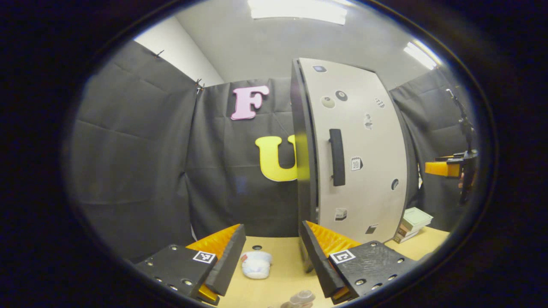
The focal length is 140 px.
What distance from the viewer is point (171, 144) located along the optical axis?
0.745 m

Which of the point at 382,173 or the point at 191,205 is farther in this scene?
the point at 191,205

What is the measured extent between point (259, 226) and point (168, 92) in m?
1.286

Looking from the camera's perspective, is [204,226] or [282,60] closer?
[204,226]

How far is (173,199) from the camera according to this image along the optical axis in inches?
26.51

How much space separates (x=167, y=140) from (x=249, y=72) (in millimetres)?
2517

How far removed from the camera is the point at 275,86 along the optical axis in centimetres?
103.3

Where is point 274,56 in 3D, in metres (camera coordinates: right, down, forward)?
(0.033, -2.041, 1.858)

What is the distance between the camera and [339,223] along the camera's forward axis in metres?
0.294

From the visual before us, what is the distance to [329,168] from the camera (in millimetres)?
320

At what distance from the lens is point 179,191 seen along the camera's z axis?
0.741 metres

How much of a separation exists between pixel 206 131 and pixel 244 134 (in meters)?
0.308

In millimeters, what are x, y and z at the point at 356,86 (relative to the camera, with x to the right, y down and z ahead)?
(279, -261, 338)

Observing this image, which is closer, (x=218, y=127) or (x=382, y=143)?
(x=382, y=143)

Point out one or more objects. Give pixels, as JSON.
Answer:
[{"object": "wooden table", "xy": [278, 274]}]

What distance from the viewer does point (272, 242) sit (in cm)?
70.3

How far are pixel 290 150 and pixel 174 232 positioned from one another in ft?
3.299

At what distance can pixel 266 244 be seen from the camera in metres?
0.688
